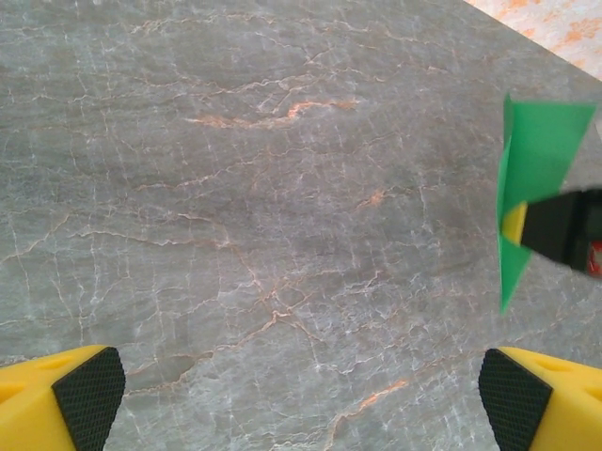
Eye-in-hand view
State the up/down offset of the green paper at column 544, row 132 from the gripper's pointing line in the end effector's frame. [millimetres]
up by 8
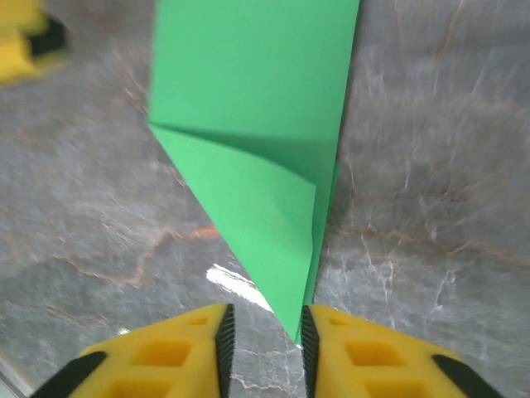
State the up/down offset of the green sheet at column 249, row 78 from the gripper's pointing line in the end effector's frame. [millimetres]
up by 55
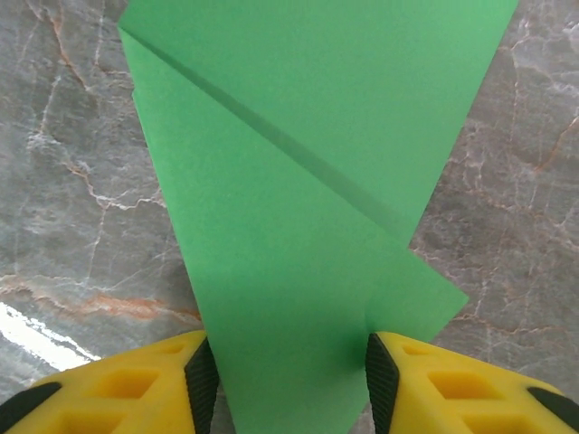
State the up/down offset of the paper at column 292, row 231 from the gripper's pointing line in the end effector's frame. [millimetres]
up by 24
